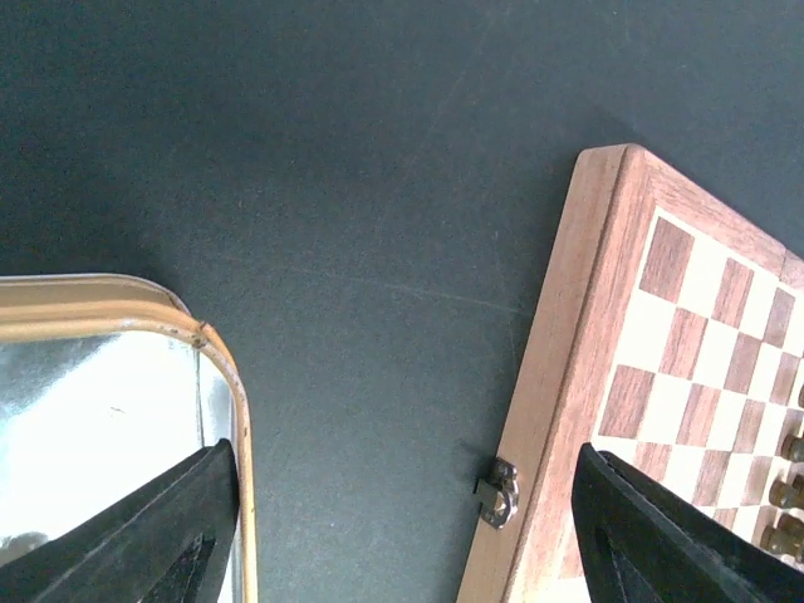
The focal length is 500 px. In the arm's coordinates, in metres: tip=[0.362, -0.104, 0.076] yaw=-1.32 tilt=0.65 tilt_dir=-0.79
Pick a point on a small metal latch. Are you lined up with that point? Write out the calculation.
Small metal latch: at (500, 493)
Going straight down, the gripper lands at: (289, 387)
Error right in the image ≈ 0.079 m
Error up in the image ≈ -0.052 m
Image right, in the arm's axes = (cos(yaw), sin(yaw)) = (cos(-1.32), sin(-1.32)) = (0.248, -0.969)
Image up, in the arm's axes = (-sin(yaw), cos(yaw)) = (0.969, 0.248)
Move = error right * image right + error up * image up = 0.079 * (0.248, -0.969) + (-0.052) * (0.969, 0.248) = (-0.031, -0.089) m
Target = tip + move = (0.362, -0.104) + (-0.031, -0.089) = (0.331, -0.193) m
Length of the move = sqrt((-0.031)^2 + (-0.089)^2) = 0.094 m
Lined up (within 0.02 m)? 0.094 >= 0.02, so no
